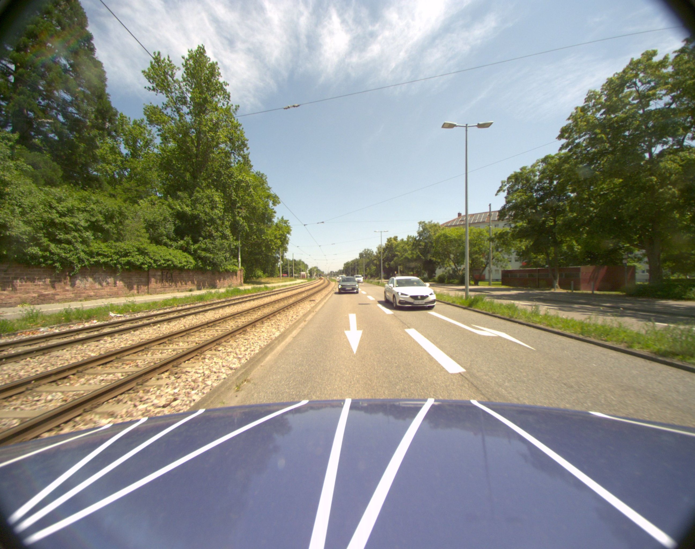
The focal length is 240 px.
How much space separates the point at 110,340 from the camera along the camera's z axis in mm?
6077

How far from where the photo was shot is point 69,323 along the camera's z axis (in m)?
7.96

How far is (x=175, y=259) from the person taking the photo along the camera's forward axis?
783 inches

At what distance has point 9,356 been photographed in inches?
207

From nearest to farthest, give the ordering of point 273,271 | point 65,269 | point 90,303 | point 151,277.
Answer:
1. point 65,269
2. point 90,303
3. point 151,277
4. point 273,271

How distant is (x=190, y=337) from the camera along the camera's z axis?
264 inches

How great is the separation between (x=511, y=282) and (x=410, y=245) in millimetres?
36666

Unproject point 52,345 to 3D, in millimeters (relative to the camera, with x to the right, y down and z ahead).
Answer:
(-7408, 1701, 6112)

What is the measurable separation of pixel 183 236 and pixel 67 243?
1197 cm

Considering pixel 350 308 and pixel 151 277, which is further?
pixel 151 277

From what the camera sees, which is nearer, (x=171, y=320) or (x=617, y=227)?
(x=171, y=320)

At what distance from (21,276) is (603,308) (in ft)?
90.6

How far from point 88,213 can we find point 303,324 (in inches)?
637

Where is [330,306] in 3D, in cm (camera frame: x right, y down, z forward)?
(-101, 161, 1350)

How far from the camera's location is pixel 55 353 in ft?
16.3

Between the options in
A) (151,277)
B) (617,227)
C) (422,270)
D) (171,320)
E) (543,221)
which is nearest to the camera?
(171,320)

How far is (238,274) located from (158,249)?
12.8 m

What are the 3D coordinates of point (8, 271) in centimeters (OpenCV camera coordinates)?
(-1475, -24, 1056)

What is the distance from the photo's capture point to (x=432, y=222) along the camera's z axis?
177 ft

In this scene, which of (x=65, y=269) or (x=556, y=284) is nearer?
(x=65, y=269)

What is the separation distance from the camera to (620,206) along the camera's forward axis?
1410cm

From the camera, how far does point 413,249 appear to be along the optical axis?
174 ft

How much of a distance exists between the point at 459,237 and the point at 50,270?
128 ft
